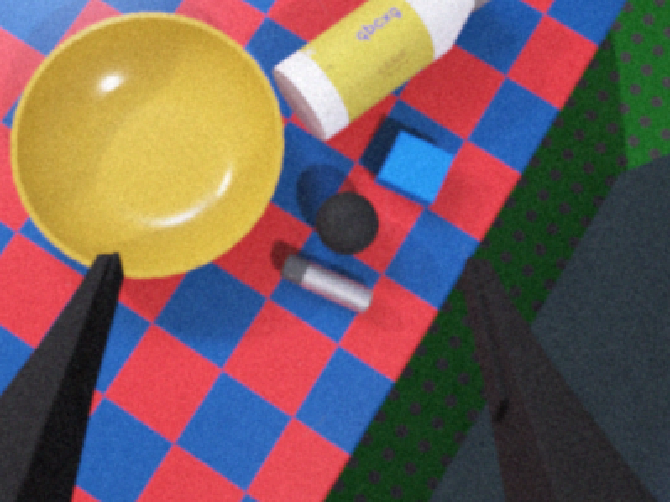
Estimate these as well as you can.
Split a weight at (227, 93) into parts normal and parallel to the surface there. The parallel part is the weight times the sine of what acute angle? 40 deg
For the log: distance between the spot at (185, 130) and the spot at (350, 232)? 11.3 centimetres
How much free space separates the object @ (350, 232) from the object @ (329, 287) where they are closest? 1.1 centimetres
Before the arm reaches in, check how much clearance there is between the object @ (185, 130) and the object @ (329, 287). 3.0 centimetres
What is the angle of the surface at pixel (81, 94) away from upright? 50 deg
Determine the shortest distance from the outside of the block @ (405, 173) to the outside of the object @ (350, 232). 1.4 centimetres
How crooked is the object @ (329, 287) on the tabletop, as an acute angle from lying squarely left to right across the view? 24 deg
